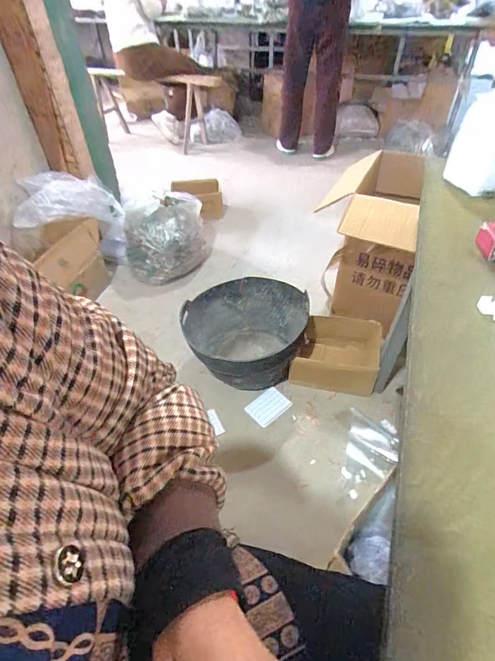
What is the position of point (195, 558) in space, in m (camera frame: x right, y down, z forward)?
(-0.034, 0.148, 0.236)

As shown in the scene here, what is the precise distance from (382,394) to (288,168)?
1675mm

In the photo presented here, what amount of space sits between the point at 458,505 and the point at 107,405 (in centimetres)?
27.4

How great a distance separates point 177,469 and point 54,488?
0.304 feet

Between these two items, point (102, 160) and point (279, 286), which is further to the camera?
point (102, 160)

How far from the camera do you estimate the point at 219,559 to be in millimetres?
236

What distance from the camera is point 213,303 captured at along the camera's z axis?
1.306 meters

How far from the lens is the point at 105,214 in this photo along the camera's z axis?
1502mm

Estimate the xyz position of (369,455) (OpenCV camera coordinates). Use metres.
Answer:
(0.344, 0.352, 1.021)

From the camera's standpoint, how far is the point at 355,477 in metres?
0.985

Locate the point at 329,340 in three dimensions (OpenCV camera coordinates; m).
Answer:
(0.296, 0.037, 1.300)

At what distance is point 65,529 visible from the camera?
0.185 meters

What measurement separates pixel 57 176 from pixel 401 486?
1.616m

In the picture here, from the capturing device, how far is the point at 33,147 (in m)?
1.413

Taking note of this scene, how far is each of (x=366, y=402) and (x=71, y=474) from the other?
107.6 centimetres

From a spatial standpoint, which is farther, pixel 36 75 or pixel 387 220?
pixel 36 75

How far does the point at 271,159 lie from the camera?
7.964 feet

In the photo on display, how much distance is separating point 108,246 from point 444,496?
1730 millimetres

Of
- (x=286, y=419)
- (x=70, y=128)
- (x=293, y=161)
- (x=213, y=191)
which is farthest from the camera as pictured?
(x=293, y=161)

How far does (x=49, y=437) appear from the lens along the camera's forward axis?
0.194m

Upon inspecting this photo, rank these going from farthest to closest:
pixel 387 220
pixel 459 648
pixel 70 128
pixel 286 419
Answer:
pixel 70 128, pixel 286 419, pixel 387 220, pixel 459 648

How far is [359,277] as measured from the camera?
4.062ft

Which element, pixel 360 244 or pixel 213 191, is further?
pixel 213 191
